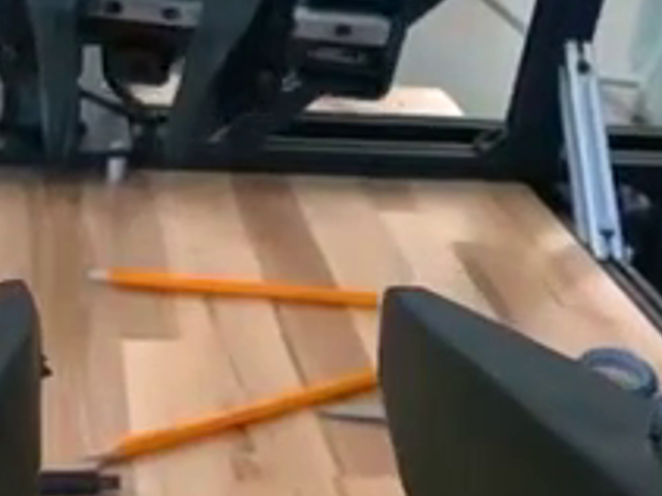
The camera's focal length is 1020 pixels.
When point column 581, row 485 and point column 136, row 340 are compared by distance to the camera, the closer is point column 581, row 485.
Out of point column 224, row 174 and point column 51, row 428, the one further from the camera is point column 224, row 174.
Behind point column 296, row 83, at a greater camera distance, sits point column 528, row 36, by 36.4 centimetres.
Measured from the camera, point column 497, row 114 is 84.8 centimetres away.
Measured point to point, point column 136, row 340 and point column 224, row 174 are 21.7 centimetres apart.
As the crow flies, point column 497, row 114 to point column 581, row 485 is 79.1 centimetres.
